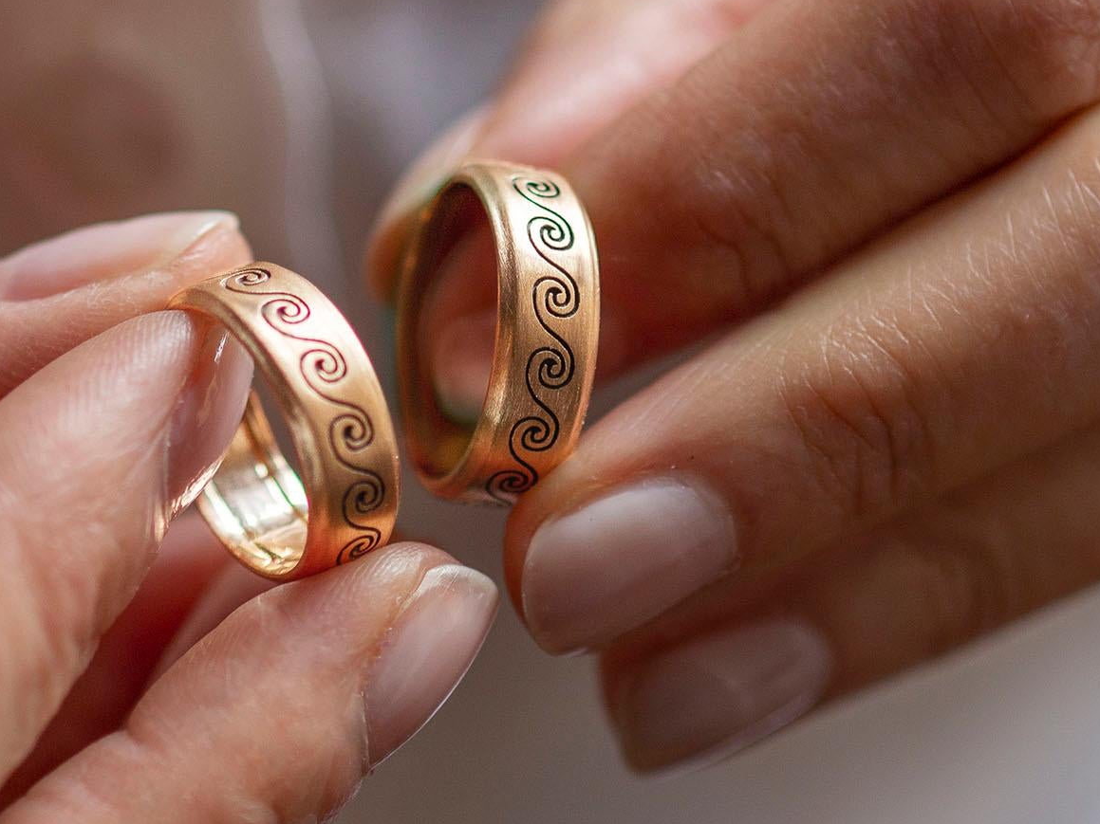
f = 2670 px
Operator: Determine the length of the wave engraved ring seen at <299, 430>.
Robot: 1.9 centimetres
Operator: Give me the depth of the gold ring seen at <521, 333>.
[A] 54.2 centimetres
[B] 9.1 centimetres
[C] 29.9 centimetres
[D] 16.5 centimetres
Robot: D
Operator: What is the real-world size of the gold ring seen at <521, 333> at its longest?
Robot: 2.1 centimetres
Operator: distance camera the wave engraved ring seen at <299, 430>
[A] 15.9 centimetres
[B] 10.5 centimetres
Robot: A
